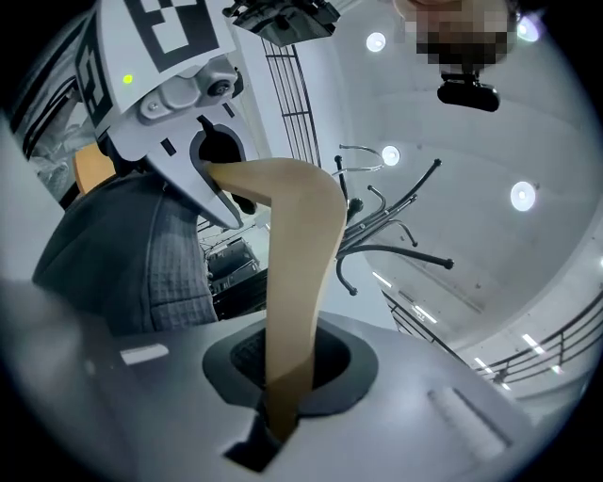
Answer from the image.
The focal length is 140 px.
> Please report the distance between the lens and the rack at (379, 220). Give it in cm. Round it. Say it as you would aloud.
thirty-three centimetres
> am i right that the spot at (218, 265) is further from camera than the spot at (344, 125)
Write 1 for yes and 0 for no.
0
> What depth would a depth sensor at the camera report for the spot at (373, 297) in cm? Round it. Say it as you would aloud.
two hundred seventeen centimetres
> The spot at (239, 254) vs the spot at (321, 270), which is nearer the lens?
the spot at (321, 270)
